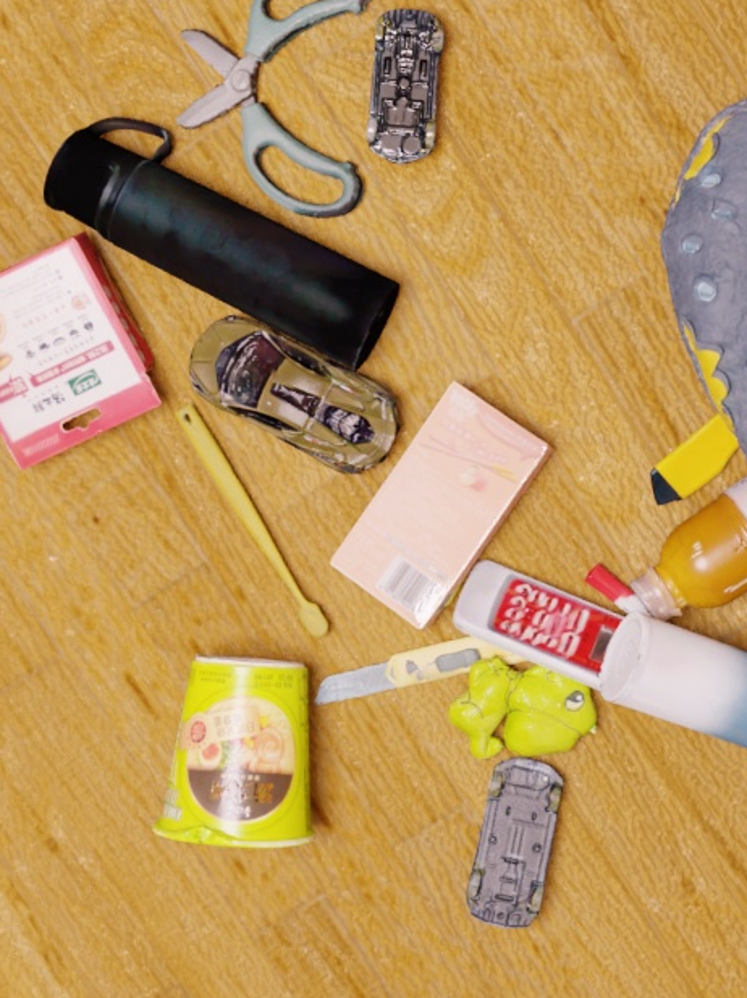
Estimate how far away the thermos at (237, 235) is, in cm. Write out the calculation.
Edges: (64, 143), (383, 332)
Real size across the view: about 25.4 cm
Size in the image = sqrt((383 - 64)^2 + (332 - 143)^2) = 371 px
Focal length: about 1480 px
Depth = focal length * real size / size in the image = 1480 * 25.4 / 371 = 101.3 cm
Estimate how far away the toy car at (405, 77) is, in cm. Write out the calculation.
Edges: (412, 8), (398, 163)
Real size across the view: about 10.7 cm
Size in the image = sqrt((412 - 398)^2 + (163 - 8)^2) = 156 px
Depth = focal length * real size / size in the image = 1480 * 10.7 / 156 = 101.5 cm
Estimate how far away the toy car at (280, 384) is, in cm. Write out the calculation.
Edges: (196, 341), (393, 445)
Real size across the view: about 15.6 cm
Size in the image = sqrt((393 - 196)^2 + (445 - 341)^2) = 223 px
Depth = focal length * real size / size in the image = 1480 * 15.6 / 223 = 103.5 cm
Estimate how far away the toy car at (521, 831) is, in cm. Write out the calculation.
Edges: (531, 758), (498, 926)
Real size across the view: about 12.2 cm
Size in the image = sqrt((531 - 498)^2 + (926 - 758)^2) = 171 px
Depth = focal length * real size / size in the image = 1480 * 12.2 / 171 = 105.6 cm
